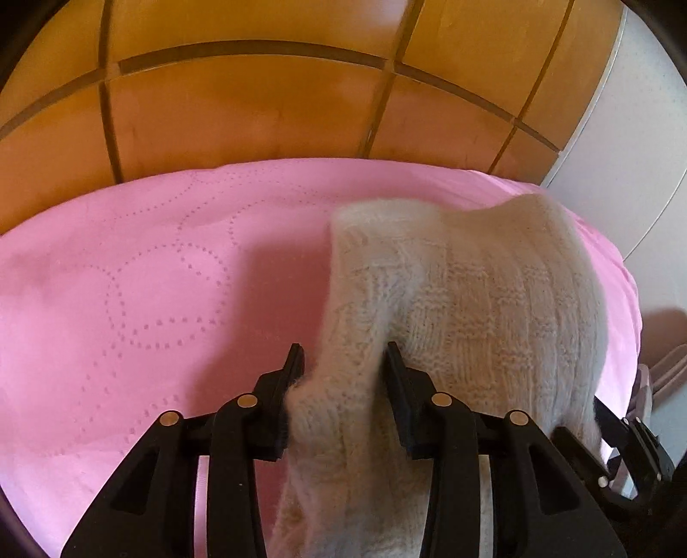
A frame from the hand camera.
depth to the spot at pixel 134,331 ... 13.1 cm
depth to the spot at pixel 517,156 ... 54.6 cm
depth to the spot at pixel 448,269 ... 12.7 cm
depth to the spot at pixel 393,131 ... 39.4 cm
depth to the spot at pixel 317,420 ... 8.1 cm
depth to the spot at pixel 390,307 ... 11.4 cm
